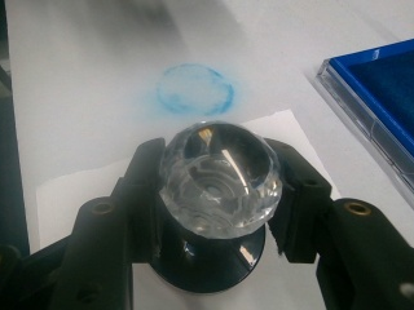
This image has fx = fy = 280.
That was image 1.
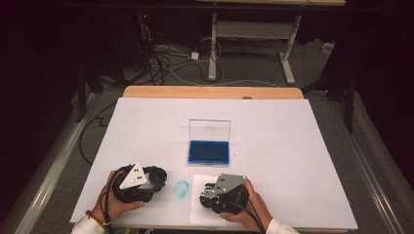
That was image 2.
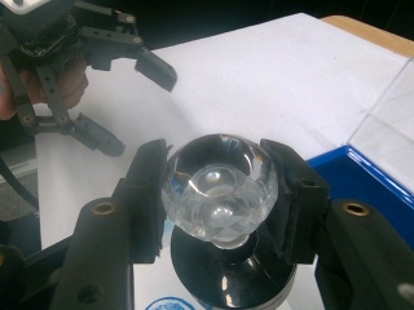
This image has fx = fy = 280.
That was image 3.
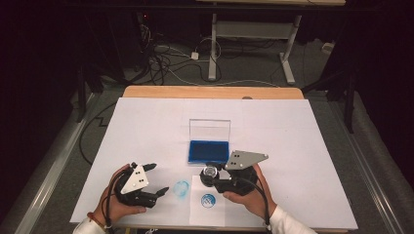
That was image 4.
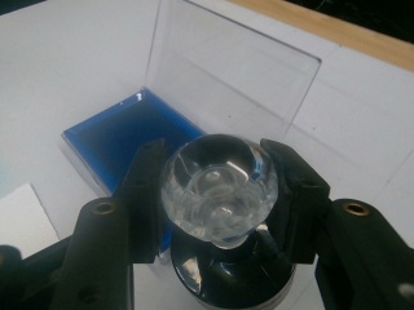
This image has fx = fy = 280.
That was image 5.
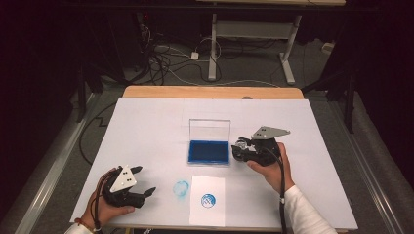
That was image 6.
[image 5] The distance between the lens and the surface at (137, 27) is 14in.
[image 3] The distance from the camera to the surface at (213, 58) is 17in.
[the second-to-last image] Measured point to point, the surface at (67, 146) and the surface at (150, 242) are 8in apart.
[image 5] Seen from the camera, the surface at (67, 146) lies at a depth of 9in.
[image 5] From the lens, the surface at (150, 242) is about 3in away.
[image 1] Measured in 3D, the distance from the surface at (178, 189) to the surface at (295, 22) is 8in.
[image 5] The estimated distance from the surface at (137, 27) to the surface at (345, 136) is 11in.
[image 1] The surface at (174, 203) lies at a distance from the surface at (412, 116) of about 6in.
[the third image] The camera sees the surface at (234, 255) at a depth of 4in.
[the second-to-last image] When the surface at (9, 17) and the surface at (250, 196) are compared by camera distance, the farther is the surface at (9, 17).
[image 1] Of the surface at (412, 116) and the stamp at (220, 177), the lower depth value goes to the stamp at (220, 177).
